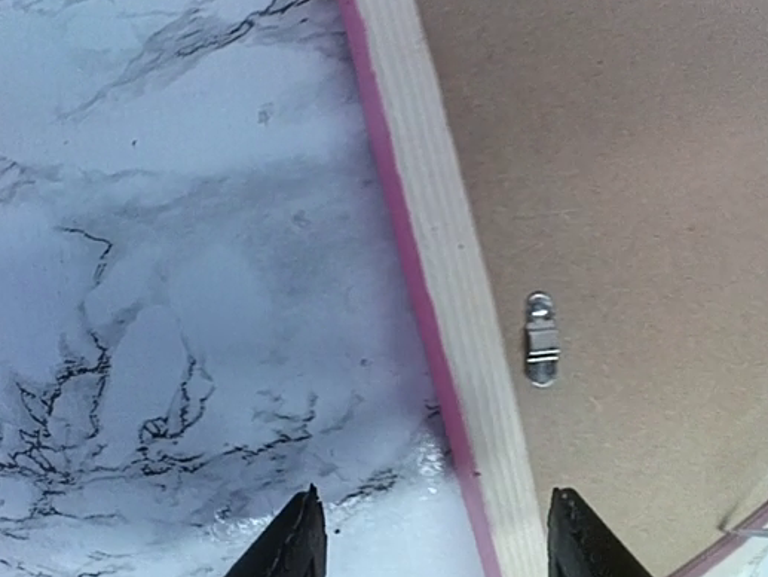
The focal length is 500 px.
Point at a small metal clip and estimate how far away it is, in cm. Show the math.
Position in the image: (542, 342)
Opposite edges: (540, 292), (543, 387)
Size in the image = √((543 − 540)² + (387 − 292)²) = 95 px
True size ≈ 2.5 cm
Depth = focal length × true size ÷ size in the image = 500 × 2.5 ÷ 95 = 13.2 cm
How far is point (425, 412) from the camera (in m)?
0.129
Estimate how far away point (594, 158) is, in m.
0.129
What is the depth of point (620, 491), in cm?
13.4
